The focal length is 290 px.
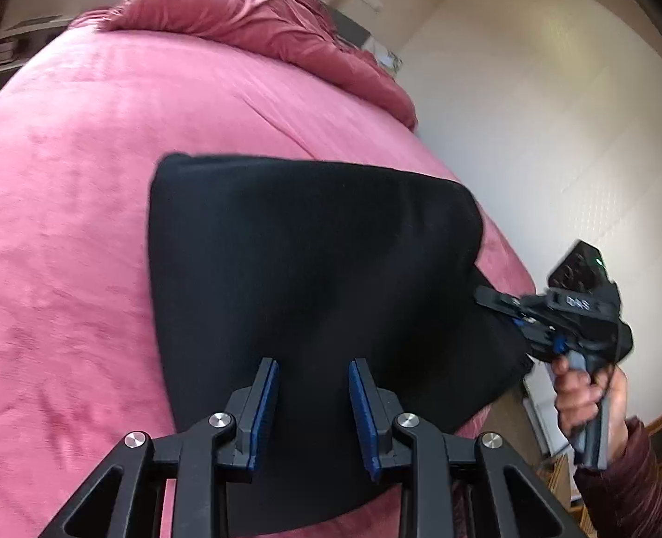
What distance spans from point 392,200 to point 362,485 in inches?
7.12

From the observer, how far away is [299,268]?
0.511 ft

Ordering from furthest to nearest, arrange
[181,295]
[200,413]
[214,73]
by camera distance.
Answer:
[214,73]
[181,295]
[200,413]

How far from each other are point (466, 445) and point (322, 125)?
23.54 inches

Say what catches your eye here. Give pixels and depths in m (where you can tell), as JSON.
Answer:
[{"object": "pink plush bedspread", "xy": [64, 243]}, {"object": "black fleece pants", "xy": [310, 262], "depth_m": 0.159}]

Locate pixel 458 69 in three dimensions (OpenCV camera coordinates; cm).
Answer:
(97.6, -151.1, 160.9)

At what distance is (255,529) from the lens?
0.328ft

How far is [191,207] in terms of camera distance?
0.534 feet

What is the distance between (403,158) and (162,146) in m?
0.686

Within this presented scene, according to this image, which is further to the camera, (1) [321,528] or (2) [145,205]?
(2) [145,205]

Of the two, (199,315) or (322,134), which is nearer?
(199,315)

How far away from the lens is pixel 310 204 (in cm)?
16.9

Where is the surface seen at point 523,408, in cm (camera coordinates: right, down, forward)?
(129.1, 88.3, 141.1)

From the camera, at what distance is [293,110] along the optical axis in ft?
1.697

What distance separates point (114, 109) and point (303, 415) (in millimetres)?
395

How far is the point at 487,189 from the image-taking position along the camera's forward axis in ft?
5.314

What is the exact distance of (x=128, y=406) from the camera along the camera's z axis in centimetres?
12.0

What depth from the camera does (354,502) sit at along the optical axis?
0.408 feet
